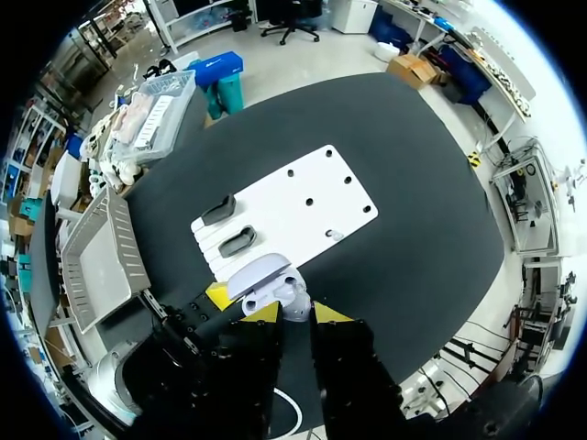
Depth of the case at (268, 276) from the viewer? I'd say 4.5 in.
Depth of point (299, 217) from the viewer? I'd say 12.4 in.
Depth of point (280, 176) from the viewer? I'd say 12.7 in.
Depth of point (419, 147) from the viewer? I'd say 13.9 in.
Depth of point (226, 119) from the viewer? I'd say 13.8 in.
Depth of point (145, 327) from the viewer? I'd say 11.3 in.
